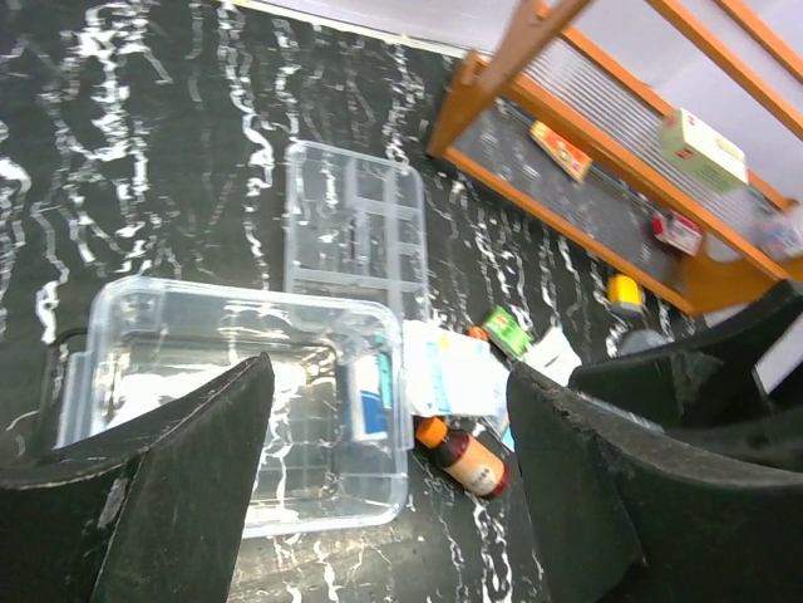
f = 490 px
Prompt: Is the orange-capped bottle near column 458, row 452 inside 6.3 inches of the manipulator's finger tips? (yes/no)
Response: No

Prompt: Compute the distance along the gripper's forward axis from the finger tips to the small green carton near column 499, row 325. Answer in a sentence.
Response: Along where the gripper points, the separation between its tips and the small green carton near column 499, row 325 is 27.0 centimetres.

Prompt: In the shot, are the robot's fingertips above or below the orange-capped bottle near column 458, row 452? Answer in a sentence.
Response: In the shot, the robot's fingertips are above the orange-capped bottle near column 458, row 452.

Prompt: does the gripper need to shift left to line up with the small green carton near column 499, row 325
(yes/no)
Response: No

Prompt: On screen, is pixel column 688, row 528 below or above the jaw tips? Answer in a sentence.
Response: In the photo, pixel column 688, row 528 is below the jaw tips.

